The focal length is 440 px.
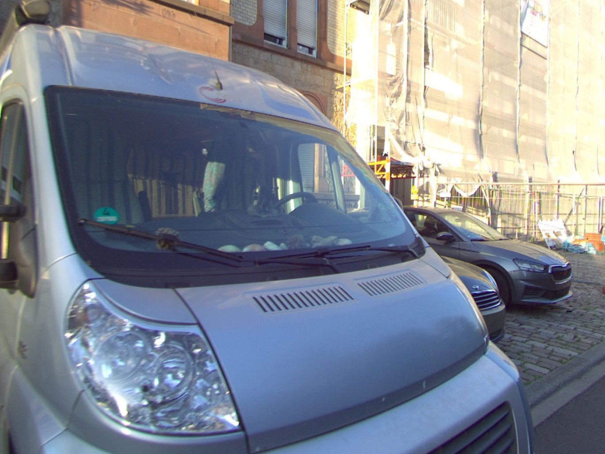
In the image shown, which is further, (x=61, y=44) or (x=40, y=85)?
(x=61, y=44)

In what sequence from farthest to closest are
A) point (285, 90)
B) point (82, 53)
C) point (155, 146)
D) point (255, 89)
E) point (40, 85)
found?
point (155, 146) > point (285, 90) > point (255, 89) > point (82, 53) > point (40, 85)

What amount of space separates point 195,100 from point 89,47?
55cm

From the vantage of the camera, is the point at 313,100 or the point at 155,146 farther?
the point at 155,146

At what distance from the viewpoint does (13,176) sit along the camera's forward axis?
2.18 metres

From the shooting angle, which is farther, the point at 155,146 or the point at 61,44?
the point at 155,146

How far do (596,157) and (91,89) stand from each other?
75.2 feet

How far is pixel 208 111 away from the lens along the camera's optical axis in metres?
2.17

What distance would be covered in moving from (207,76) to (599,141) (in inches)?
907

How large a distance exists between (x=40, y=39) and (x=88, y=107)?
395mm

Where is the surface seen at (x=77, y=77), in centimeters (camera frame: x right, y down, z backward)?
(-97, -62, -187)

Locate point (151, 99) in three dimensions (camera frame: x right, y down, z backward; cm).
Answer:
(-70, -57, -202)

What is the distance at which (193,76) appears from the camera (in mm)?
2332

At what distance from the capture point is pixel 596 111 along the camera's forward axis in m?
19.8

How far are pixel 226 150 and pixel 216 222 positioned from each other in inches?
56.3

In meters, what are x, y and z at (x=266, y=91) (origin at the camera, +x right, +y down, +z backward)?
(-0.21, -0.77, -2.58)

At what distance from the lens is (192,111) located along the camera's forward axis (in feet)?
7.02

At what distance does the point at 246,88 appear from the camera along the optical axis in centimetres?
251

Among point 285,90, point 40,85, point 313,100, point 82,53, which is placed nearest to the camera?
point 40,85

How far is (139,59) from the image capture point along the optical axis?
218cm

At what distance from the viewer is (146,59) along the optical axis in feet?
7.18

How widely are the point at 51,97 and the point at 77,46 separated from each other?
1.53 ft

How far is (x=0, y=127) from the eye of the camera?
123 inches
